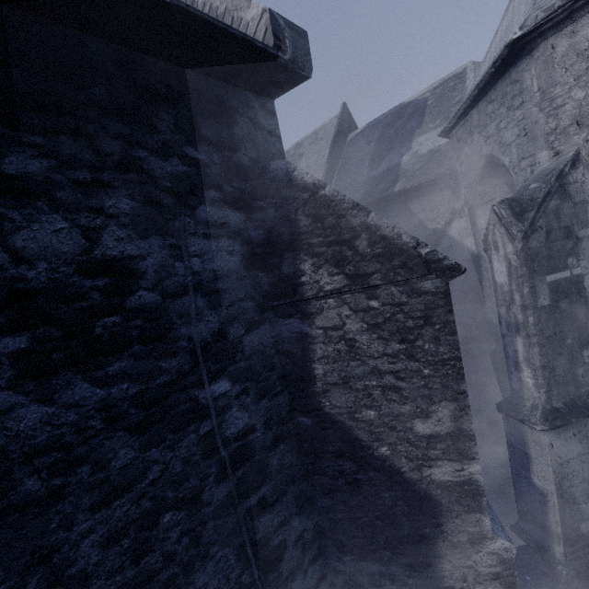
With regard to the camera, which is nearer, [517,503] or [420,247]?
[420,247]

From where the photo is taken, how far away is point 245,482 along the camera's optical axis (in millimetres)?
2445

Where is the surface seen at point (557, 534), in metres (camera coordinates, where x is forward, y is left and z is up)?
(4.12, -3.68, -3.35)

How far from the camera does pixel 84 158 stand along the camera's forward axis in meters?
1.90

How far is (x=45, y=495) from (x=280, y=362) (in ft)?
5.86

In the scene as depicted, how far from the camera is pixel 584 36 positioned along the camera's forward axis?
3.84m

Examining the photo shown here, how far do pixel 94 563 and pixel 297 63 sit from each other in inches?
154

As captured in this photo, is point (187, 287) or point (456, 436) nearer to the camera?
point (187, 287)

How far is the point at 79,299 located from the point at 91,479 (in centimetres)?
108

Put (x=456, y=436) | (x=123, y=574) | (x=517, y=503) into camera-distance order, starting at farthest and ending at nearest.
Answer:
(x=517, y=503) > (x=456, y=436) > (x=123, y=574)

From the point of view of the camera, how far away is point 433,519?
2723 mm

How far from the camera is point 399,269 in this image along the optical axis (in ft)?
8.21

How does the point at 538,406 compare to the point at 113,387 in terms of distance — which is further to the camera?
the point at 538,406

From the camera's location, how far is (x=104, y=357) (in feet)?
6.11

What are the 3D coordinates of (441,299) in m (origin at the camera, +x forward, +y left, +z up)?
(2.46, -1.23, -0.04)

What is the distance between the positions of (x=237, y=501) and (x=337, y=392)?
121 cm

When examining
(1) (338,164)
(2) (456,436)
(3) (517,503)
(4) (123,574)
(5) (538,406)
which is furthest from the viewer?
(1) (338,164)

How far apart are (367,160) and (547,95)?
370 inches

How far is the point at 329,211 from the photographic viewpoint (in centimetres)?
256

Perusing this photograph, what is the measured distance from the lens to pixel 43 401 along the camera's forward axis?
1646mm

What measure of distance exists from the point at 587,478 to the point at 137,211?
645 cm

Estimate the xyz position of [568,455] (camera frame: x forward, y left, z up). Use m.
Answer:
(4.05, -3.77, -2.21)

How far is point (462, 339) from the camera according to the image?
727cm
